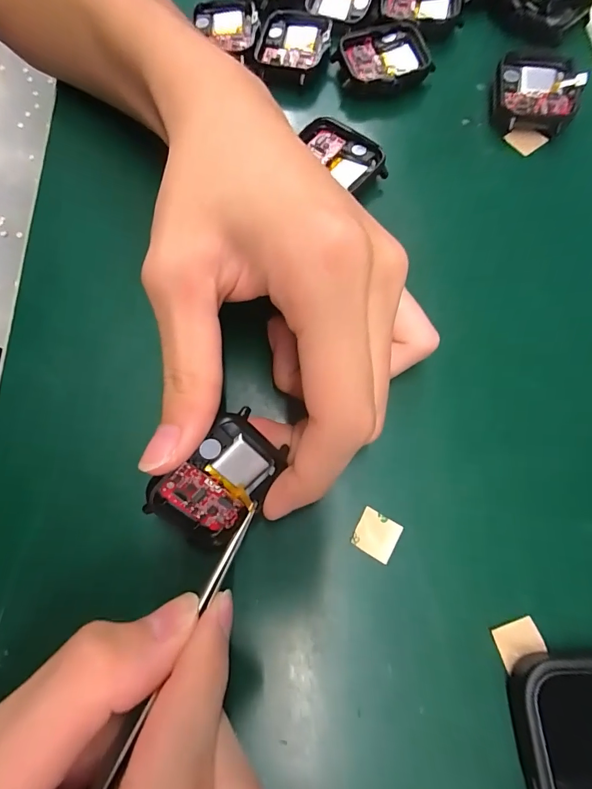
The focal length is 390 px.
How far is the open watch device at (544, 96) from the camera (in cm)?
19.3
